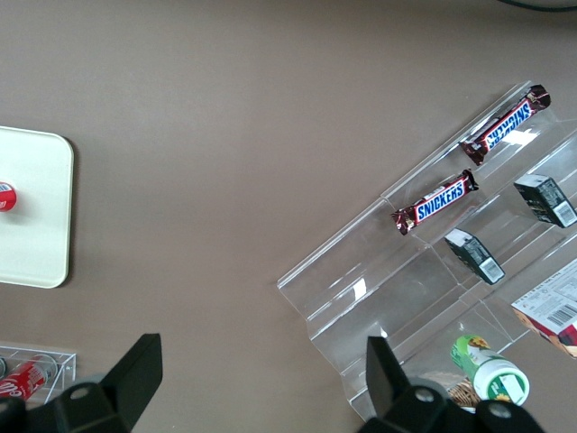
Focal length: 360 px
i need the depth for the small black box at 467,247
46.5 cm
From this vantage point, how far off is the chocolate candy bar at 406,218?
53.0 cm
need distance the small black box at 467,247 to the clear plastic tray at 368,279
18.1 cm
